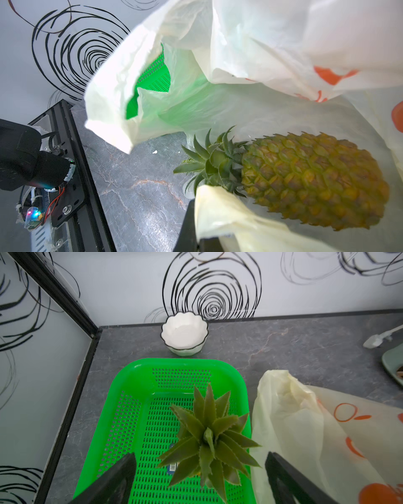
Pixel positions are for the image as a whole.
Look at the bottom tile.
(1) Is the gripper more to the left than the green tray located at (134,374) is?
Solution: no
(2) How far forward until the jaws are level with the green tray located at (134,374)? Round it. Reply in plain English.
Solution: The approach depth from the fingertips to the green tray located at (134,374) is about 21cm.
